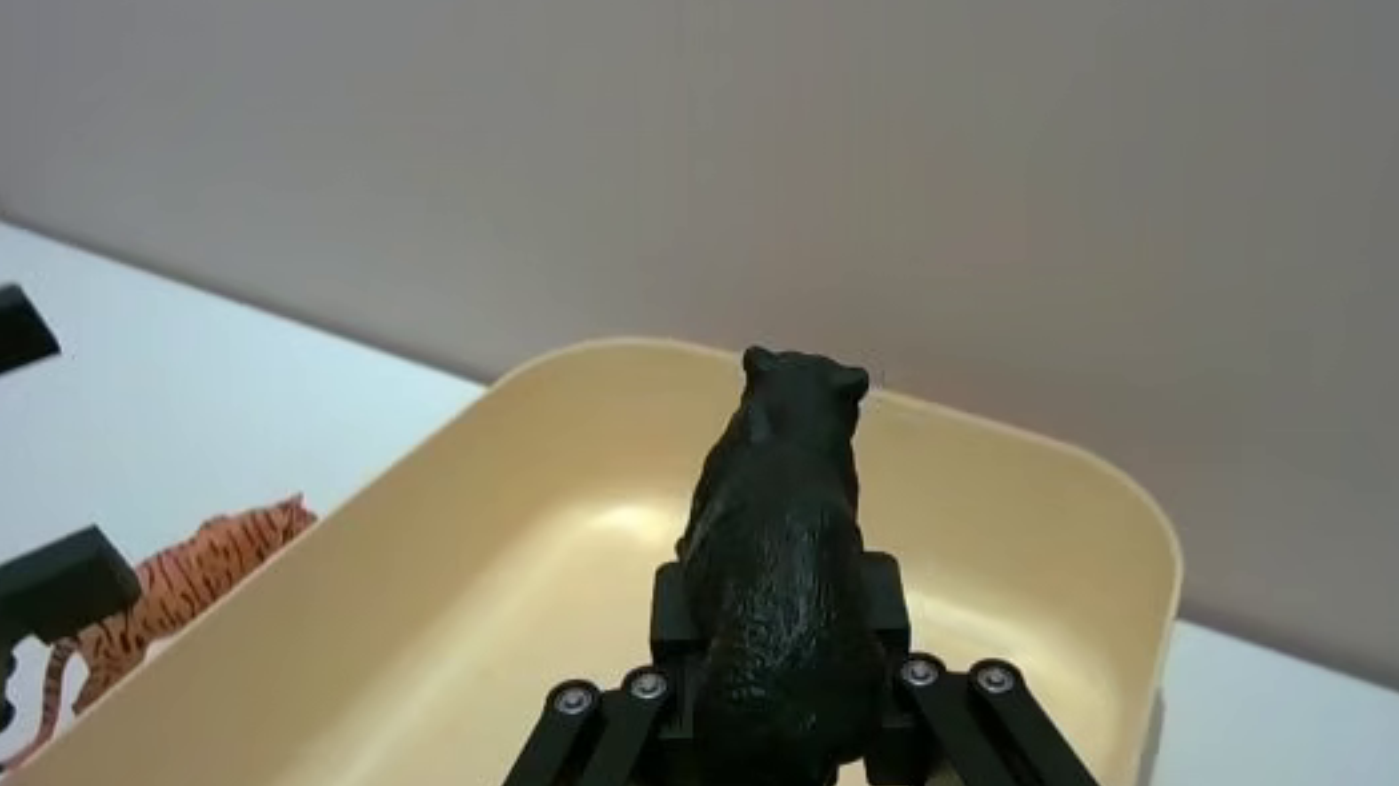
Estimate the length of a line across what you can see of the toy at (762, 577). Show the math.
Physical span: about 2.6 cm
Opposite edges: (687, 583), (862, 570)
Apparent span = sqrt((862 - 687)^2 + (583 - 570)^2) = 175 px
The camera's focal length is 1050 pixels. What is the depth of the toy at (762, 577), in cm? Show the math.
Distance = focal length * physical span / apparent span = 1050 * 2.6 / 175 = 15.6 cm
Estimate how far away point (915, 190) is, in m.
0.345
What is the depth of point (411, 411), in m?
0.507
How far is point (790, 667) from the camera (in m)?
0.142
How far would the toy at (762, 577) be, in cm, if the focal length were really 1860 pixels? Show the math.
Distance = focal length * physical span / apparent span = 1860 * 2.6 / 175 = 27.6 cm
